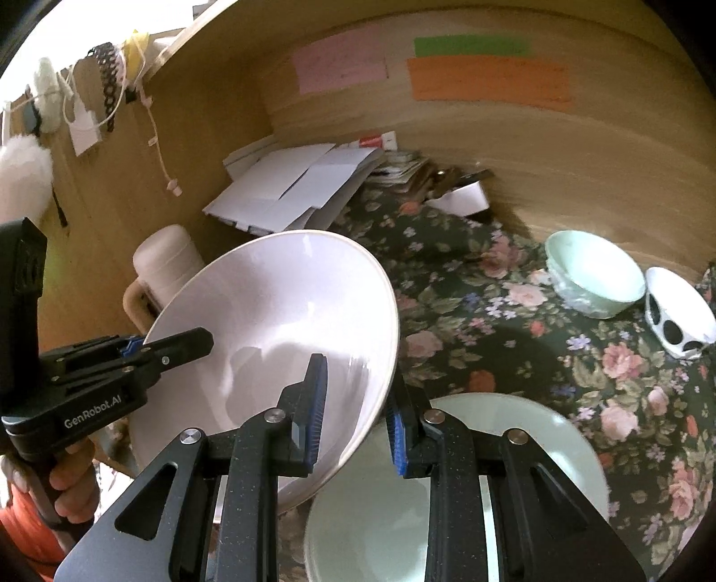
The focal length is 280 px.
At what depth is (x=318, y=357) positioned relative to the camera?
107mm

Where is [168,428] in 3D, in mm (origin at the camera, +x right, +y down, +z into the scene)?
(-98, 71, 113)

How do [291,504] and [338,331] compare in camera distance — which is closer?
[291,504]

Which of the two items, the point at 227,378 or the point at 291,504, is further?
the point at 227,378

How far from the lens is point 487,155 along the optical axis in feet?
0.95

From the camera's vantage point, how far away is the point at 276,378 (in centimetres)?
14.6

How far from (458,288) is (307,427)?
0.860 ft

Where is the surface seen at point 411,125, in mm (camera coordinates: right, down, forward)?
(83, -229, 312)

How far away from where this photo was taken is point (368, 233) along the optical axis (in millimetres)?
297

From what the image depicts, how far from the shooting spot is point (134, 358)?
11.0 centimetres

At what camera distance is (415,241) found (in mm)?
291

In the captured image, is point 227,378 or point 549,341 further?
point 549,341

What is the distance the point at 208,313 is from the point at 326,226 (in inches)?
5.67

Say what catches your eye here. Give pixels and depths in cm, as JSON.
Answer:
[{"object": "tilted white bowl", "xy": [278, 340], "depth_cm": 15.7}, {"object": "pale green plate", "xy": [562, 445], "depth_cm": 12.3}]

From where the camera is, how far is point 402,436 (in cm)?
7.2

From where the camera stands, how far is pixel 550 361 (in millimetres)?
199

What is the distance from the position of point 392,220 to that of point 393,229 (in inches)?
0.40

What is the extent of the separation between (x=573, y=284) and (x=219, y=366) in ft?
1.03
